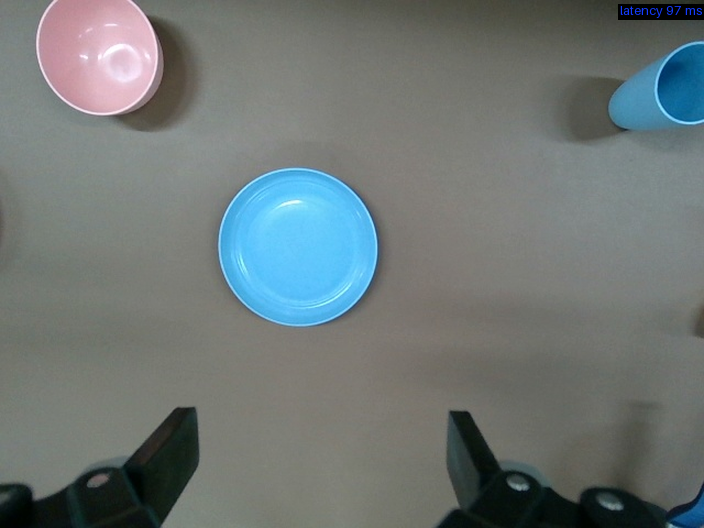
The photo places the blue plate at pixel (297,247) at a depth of 548mm.
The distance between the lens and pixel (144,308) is 570mm.
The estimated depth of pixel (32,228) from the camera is 557mm.
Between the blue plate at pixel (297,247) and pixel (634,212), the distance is 433mm.
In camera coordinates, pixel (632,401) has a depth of 574mm.
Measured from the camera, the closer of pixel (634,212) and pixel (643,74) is pixel (643,74).
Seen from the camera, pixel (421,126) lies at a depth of 527mm.
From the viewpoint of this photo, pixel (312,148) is 534mm away.
